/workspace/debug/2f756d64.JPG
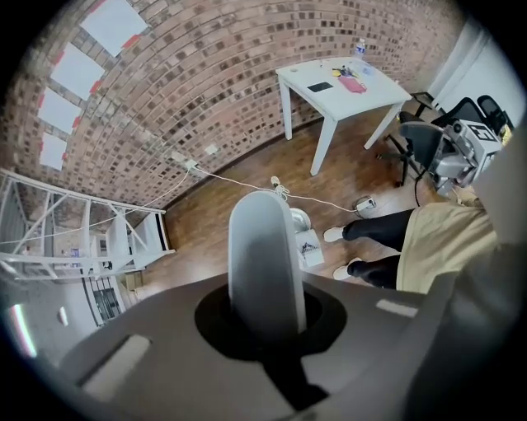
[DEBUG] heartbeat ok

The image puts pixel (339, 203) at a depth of 1.070 m.
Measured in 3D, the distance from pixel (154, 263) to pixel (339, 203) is 2.542 m.
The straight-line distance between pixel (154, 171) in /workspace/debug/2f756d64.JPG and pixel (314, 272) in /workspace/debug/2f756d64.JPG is 1.724 m.
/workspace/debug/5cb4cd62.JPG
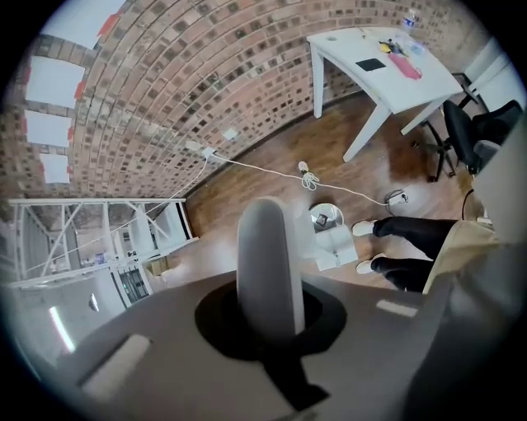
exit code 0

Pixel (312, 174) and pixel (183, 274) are 2.371 m apart.
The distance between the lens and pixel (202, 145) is 0.864 m.
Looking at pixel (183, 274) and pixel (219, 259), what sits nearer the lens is pixel (219, 259).
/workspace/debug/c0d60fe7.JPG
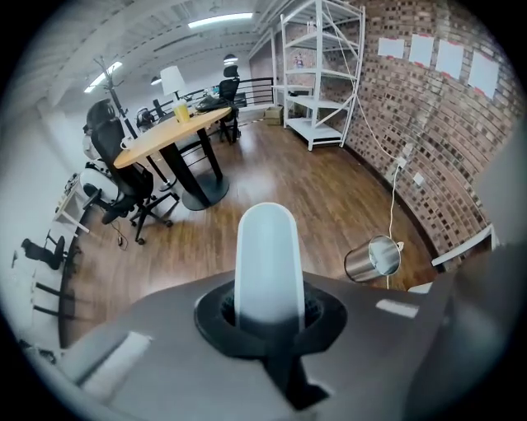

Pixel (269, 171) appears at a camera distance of 1.373 m.
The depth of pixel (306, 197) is 1.116 m.
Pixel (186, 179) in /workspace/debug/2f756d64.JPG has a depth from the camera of 1.216 m.
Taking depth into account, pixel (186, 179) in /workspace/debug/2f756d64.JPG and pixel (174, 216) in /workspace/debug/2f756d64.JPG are 0.620 m apart.
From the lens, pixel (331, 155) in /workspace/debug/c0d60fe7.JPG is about 1.491 m away.
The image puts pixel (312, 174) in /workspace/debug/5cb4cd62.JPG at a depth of 1.014 m.
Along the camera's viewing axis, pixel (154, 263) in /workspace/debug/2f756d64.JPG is 1.473 m out.
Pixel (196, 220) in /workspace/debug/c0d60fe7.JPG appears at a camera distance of 1.066 m.
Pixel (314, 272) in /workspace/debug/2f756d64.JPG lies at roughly 1.033 m from the camera.
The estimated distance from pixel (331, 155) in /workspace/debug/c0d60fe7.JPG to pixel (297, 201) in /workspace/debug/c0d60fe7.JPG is 1.002 m.
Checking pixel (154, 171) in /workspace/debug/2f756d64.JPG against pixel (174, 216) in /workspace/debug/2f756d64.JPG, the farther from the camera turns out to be pixel (174, 216) in /workspace/debug/2f756d64.JPG.
